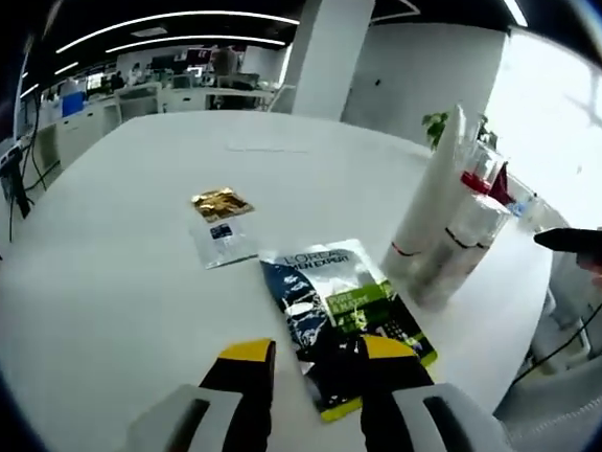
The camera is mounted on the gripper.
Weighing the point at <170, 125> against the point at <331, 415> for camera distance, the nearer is the point at <331, 415>.
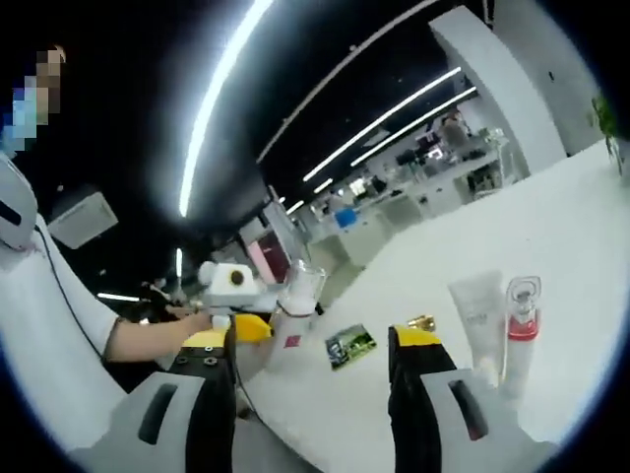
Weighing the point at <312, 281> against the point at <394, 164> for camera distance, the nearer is the point at <312, 281>.
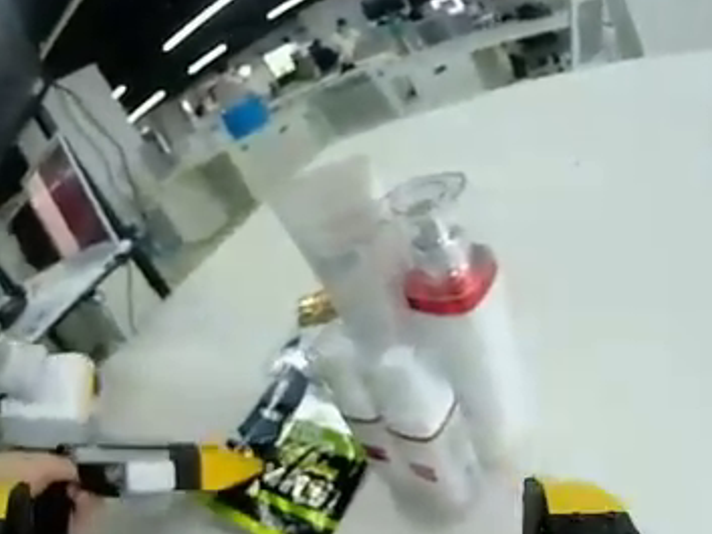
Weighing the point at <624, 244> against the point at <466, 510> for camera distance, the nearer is the point at <466, 510>.
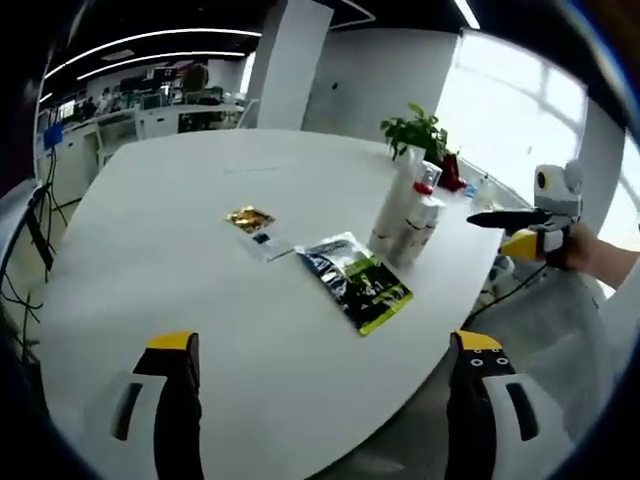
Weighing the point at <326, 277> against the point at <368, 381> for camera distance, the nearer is the point at <368, 381>.
